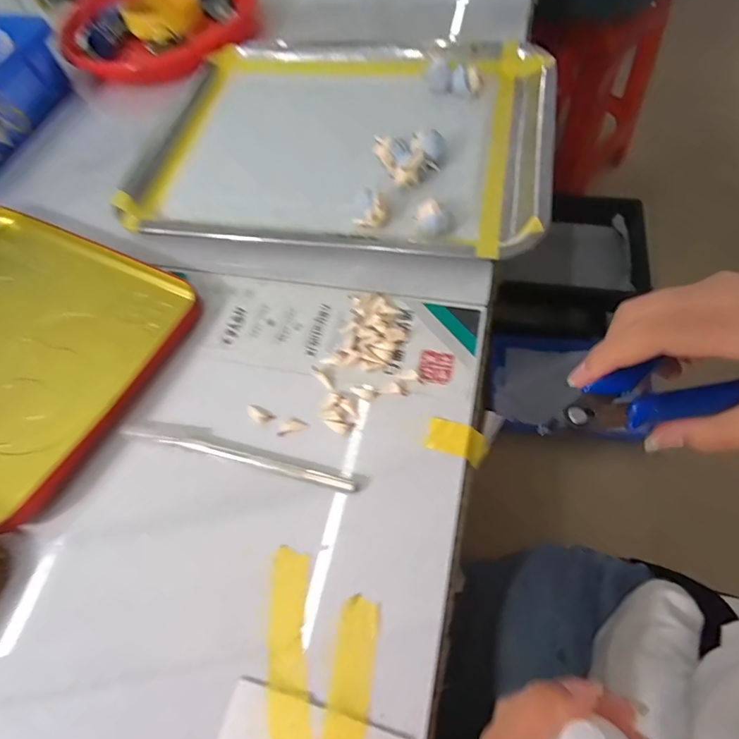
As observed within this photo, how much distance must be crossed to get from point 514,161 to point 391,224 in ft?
0.372

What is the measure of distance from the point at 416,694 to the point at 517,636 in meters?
0.181

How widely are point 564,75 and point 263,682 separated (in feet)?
4.702

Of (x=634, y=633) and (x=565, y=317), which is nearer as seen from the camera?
(x=634, y=633)

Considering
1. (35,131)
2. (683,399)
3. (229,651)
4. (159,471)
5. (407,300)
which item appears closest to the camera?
(683,399)

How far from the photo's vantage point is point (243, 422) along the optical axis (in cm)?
28.9

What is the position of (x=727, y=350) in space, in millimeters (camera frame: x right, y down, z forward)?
(150, -8, 182)

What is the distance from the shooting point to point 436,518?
0.251m

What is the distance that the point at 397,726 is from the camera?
20.9cm

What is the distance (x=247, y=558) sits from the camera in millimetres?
249

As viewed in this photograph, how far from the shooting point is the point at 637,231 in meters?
1.071

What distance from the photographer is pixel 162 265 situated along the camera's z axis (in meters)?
0.355

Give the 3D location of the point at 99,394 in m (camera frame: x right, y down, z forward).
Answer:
(-0.191, 0.018, 0.318)

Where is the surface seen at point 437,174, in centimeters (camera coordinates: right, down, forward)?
(5.7, -16.1, 36.6)

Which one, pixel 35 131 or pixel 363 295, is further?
pixel 35 131

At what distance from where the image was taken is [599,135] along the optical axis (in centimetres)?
135.2

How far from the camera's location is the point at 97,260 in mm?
362

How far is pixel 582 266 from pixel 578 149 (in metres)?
0.516

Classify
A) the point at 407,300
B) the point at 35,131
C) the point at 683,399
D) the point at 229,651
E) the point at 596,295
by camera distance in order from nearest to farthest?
the point at 683,399
the point at 229,651
the point at 407,300
the point at 35,131
the point at 596,295

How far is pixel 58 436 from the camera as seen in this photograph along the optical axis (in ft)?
0.983

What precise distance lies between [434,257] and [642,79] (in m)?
1.325

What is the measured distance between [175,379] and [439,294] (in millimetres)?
195
